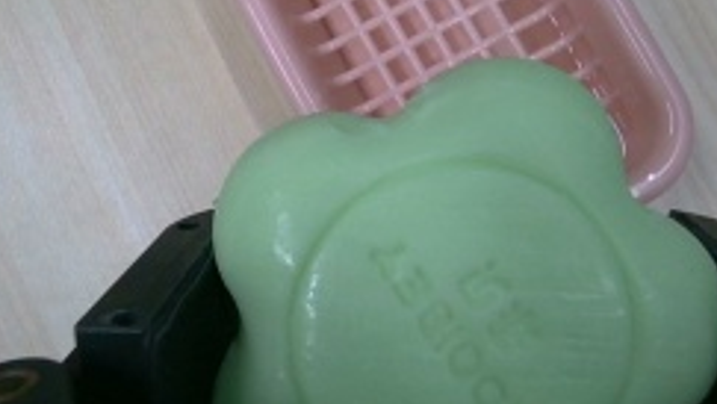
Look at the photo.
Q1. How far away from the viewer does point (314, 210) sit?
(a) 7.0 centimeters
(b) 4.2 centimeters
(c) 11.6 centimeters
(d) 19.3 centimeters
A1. a

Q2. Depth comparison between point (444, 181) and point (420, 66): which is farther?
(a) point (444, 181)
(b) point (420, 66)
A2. b

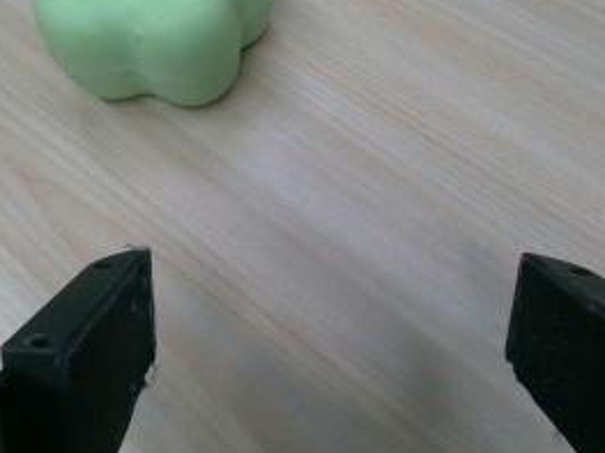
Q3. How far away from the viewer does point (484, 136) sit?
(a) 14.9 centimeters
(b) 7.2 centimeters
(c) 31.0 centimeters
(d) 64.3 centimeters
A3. a

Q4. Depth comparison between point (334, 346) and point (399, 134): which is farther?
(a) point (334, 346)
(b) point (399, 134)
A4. b

